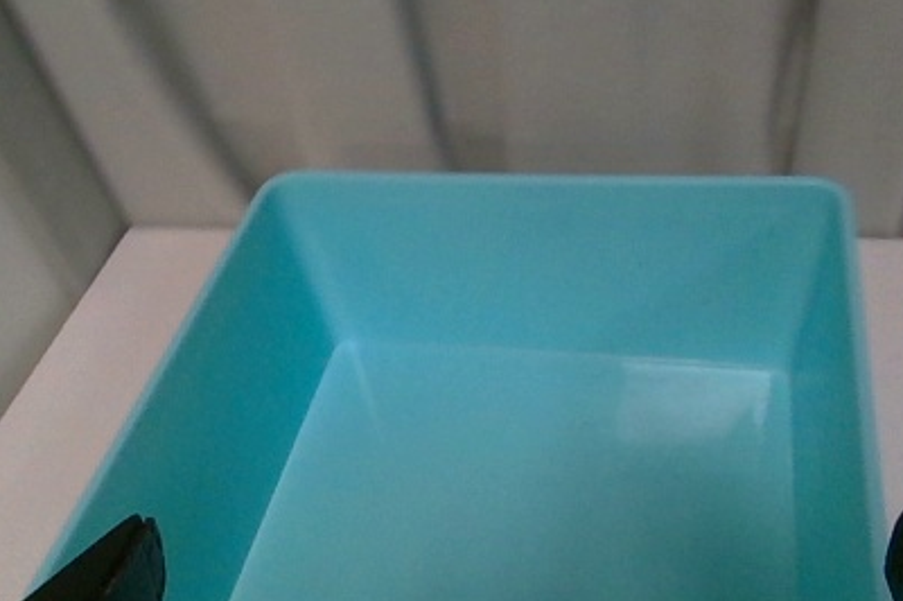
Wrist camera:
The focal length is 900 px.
How far must the jaws travel forward to reach the level of the turquoise bin at [500, 457]? -> roughly 23.9 cm
